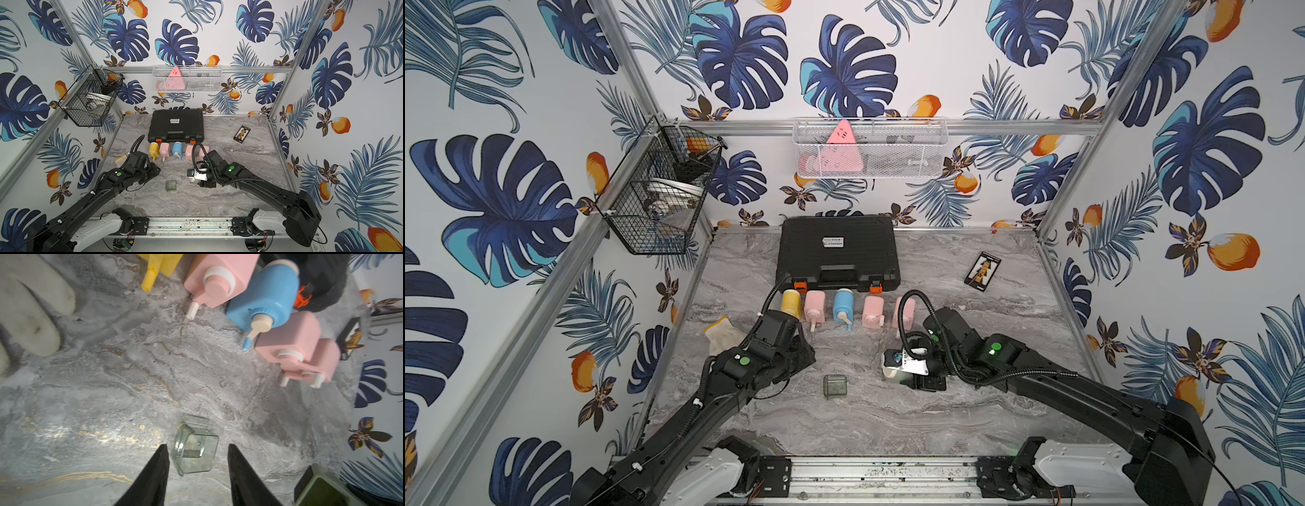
Relative to my fingertips, how far to the side is the tray at <194, 453>? Answer: left: 0.7 cm
how far ahead along the gripper direction is the tray at <194, 453> Answer: approximately 8.4 cm
What's the image-vertical offset of the tray at <194, 453> from the gripper's line in the wrist camera? Answer: down: 12.0 cm
